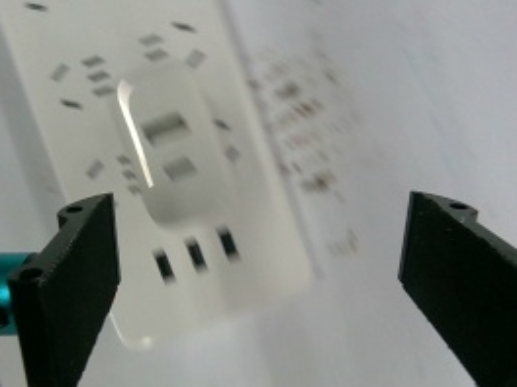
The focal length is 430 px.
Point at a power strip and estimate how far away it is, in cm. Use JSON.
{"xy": [116, 30], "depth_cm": 17.3}
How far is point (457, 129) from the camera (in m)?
0.202
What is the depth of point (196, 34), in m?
0.173
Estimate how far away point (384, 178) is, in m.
0.203
